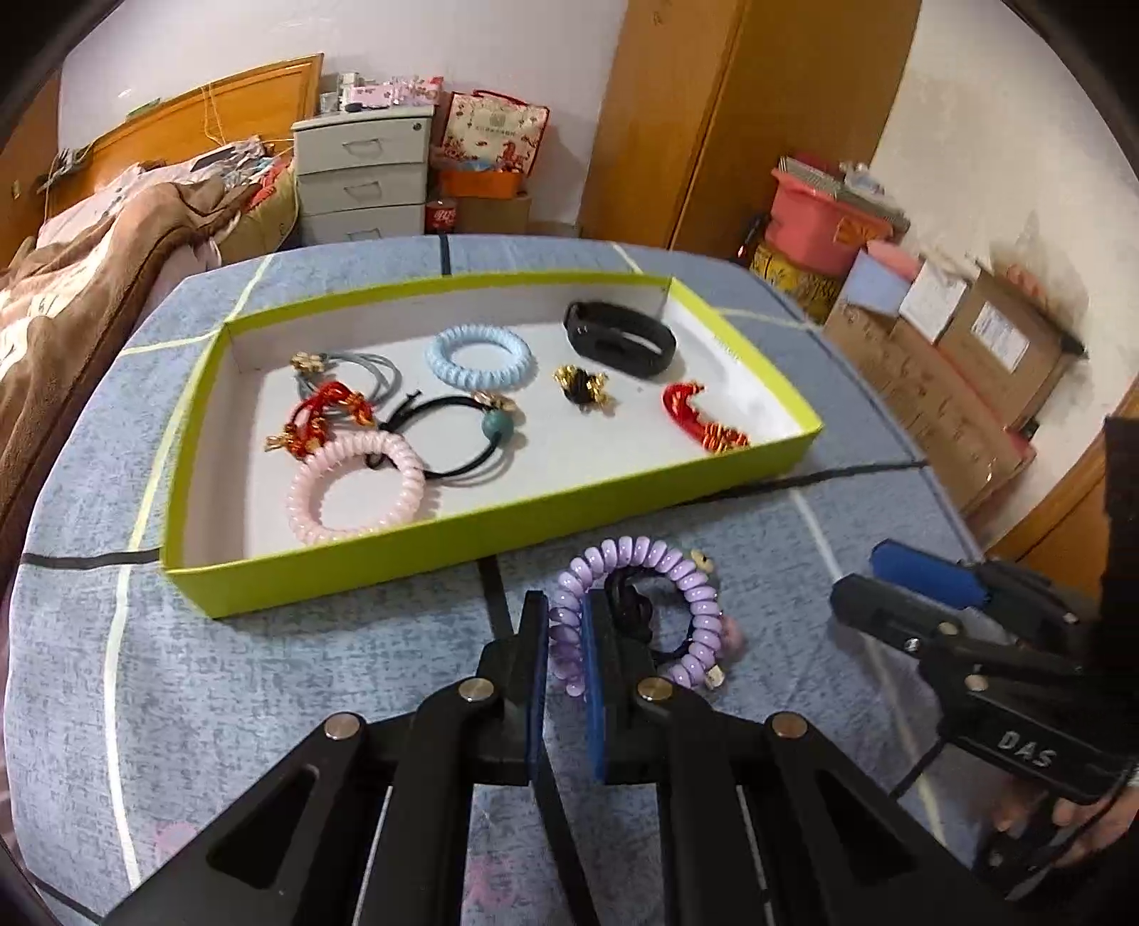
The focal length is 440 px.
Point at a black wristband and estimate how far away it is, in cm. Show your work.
Position in the image: (599, 329)
Opposite edges: (564, 316), (672, 358)
Size in pixels = √((672 - 564)² + (358 - 316)²) = 116 px
Real size ≈ 6.4 cm
Depth = focal length · real size / size in pixels = 440 · 6.4 / 116 = 24.3 cm
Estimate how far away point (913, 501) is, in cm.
22.3
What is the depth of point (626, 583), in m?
0.15
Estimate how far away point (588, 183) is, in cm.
141.9
